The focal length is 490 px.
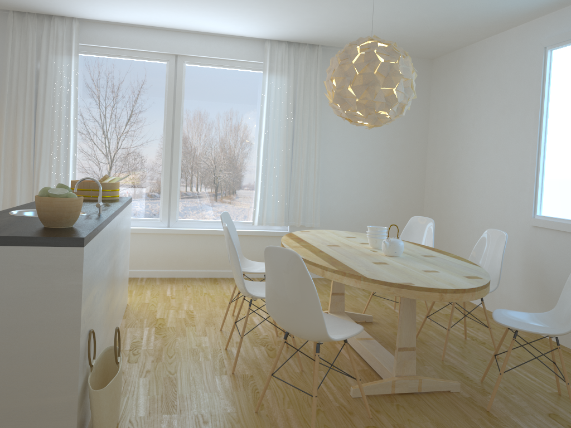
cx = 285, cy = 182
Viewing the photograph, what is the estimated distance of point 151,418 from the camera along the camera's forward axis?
2.45 meters

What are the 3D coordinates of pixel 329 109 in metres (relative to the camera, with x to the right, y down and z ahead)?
(0.51, -0.86, 5.79)

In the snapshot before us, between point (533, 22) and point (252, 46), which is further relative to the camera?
point (252, 46)

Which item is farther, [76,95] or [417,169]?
[417,169]

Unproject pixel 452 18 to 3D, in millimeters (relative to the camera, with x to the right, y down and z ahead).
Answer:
(1501, -1481, 4434)

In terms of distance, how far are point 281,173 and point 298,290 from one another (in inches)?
131

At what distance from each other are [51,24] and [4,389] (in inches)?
162

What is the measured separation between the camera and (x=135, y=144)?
541 cm

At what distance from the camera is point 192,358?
3.23m

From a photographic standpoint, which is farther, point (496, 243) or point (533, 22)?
point (533, 22)

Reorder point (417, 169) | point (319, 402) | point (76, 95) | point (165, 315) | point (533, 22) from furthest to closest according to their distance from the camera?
point (417, 169), point (76, 95), point (533, 22), point (165, 315), point (319, 402)

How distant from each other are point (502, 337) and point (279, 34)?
3679 millimetres

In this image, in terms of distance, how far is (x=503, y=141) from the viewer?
469 centimetres

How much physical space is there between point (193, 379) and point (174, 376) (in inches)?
4.8

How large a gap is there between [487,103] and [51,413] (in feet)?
14.9

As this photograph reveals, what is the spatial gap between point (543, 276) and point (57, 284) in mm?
3751

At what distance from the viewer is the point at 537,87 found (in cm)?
421

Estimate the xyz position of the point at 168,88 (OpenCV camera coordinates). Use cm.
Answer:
(-129, -104, 544)

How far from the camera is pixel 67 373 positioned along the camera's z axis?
2024mm

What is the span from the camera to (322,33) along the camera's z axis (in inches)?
203

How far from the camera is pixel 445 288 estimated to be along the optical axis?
243 centimetres

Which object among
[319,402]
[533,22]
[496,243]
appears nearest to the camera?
[319,402]

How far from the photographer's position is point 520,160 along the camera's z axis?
445 centimetres
